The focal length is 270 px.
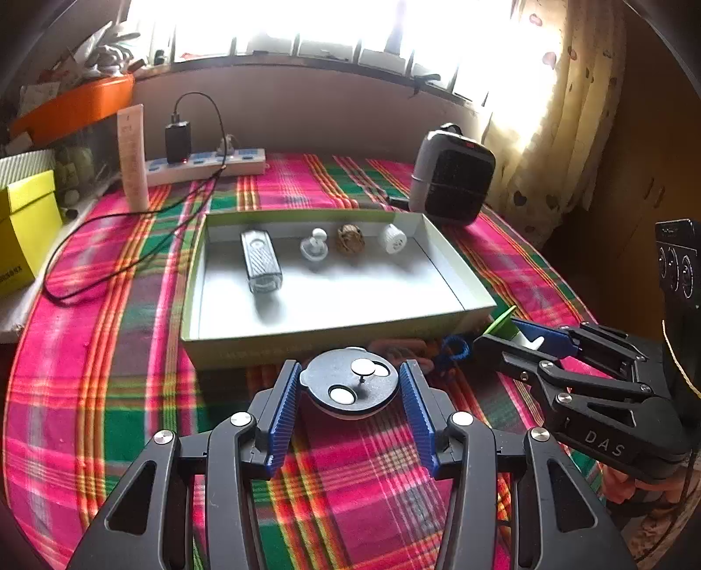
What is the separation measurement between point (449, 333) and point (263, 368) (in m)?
0.147

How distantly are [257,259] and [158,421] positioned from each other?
14.4 centimetres

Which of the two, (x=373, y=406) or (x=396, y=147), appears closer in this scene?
(x=373, y=406)

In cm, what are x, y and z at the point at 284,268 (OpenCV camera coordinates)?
(-6.0, -2.7, 23.9)

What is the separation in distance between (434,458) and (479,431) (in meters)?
0.016

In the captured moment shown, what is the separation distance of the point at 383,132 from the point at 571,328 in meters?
0.617

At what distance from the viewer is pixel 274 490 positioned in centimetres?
11.8

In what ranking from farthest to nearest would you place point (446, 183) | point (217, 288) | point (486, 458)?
1. point (446, 183)
2. point (217, 288)
3. point (486, 458)

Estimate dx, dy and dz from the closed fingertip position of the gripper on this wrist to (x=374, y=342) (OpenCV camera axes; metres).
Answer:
(0.017, -0.004, 0.051)

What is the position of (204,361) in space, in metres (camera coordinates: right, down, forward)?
(-0.093, 0.041, 0.151)

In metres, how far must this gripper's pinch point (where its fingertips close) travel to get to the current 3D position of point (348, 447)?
0.057

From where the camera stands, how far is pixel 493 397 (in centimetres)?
18.6

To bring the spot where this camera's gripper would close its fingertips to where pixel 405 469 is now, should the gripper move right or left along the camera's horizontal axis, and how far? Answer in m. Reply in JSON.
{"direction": "right", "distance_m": 0.034}

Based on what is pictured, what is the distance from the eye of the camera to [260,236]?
0.757ft

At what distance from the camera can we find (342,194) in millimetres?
380

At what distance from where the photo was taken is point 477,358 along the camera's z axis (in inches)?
5.68

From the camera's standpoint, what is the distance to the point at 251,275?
196 millimetres

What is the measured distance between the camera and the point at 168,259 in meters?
0.219

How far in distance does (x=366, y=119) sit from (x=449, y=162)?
358 millimetres

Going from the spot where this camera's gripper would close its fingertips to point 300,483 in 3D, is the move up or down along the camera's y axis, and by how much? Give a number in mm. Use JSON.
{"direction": "down", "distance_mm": 69}

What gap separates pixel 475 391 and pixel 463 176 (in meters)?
0.271

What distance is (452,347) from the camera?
0.612 ft

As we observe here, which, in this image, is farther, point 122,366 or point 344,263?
point 344,263

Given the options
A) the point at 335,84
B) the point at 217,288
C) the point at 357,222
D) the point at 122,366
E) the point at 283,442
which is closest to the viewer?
the point at 283,442

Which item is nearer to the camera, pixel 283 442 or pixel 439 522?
pixel 283 442

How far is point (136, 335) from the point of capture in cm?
16.0

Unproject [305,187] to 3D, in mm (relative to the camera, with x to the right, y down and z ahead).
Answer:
(-67, -164, 375)
